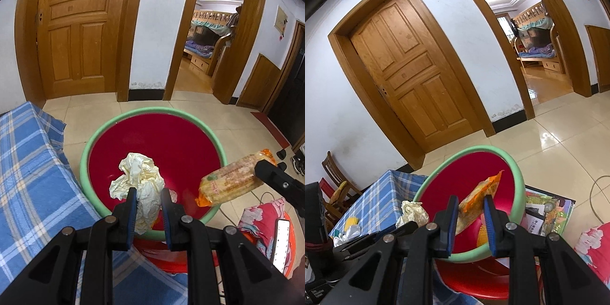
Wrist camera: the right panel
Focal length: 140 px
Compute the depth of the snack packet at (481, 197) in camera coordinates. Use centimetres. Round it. 12 centimetres.
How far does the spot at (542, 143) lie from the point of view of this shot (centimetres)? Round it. 96 centimetres.
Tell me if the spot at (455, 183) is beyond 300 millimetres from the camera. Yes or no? Yes.
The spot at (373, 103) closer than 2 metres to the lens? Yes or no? Yes.
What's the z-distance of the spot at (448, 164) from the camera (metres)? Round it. 0.36 metres.
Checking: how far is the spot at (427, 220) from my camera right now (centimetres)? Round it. 19 centimetres.
